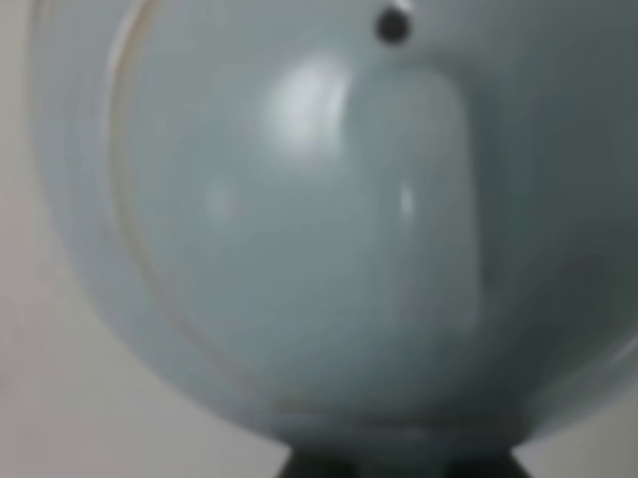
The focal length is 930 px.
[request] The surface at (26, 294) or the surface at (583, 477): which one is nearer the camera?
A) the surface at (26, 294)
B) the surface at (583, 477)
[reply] A)
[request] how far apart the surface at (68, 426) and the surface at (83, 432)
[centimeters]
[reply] 0.4 centimeters
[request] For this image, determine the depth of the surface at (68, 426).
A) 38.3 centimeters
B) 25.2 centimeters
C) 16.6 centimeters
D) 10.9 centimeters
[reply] B)
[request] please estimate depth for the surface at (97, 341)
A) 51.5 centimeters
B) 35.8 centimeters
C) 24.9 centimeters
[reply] C)
